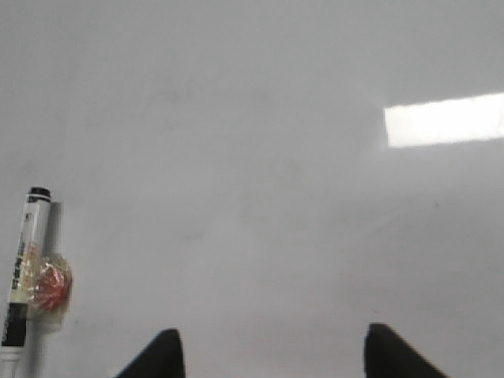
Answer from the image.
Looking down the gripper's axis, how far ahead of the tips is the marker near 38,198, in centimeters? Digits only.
23.4
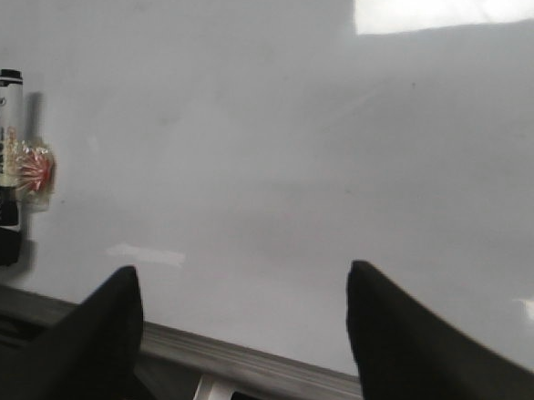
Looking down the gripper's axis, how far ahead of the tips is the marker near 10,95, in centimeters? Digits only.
21.3
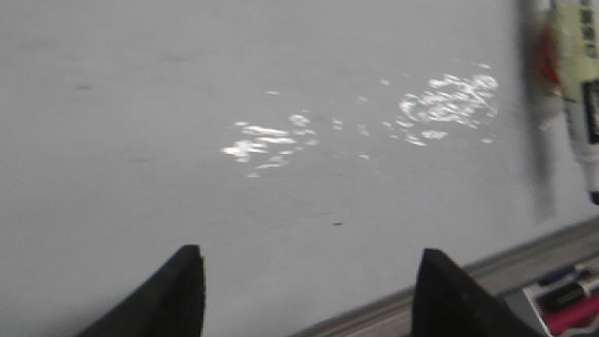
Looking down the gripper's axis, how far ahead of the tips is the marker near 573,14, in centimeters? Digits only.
12.2
